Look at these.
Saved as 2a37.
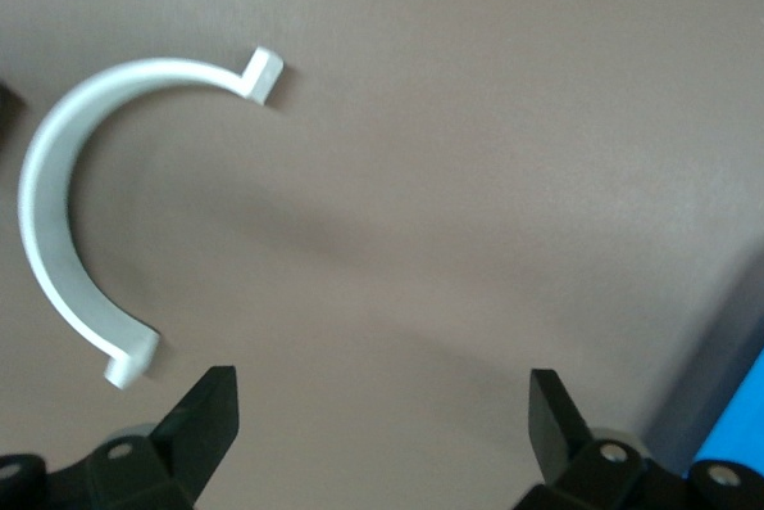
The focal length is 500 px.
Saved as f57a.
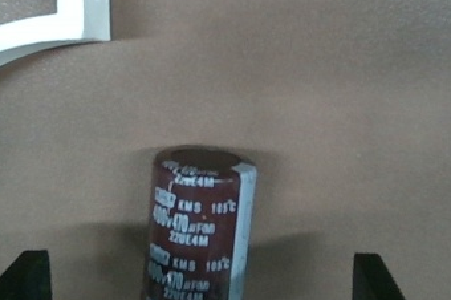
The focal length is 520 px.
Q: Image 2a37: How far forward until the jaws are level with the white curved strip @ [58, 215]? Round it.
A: ~11 cm.
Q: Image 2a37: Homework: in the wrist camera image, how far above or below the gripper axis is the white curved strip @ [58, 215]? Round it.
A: 5 cm up.
